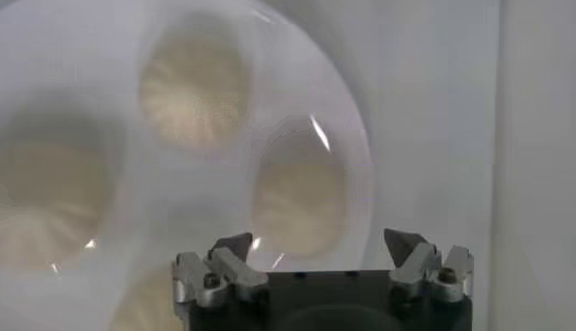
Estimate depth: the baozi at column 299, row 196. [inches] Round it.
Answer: 13 inches
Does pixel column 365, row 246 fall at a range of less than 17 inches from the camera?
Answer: yes
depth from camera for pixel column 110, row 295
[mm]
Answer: 275 millimeters
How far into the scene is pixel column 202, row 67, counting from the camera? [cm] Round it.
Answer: 29 centimeters
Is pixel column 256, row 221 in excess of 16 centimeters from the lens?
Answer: yes
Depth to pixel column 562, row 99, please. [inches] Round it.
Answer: 13 inches
